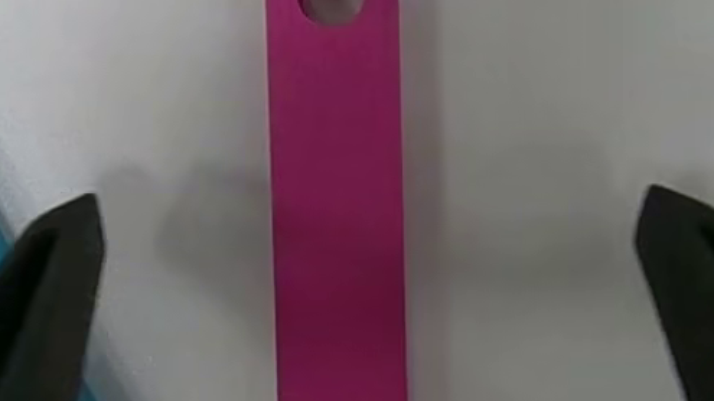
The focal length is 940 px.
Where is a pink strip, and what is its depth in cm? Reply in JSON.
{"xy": [332, 65], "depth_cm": 12.8}
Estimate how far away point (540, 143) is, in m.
0.132
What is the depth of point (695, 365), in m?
0.106
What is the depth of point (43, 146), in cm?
13.8
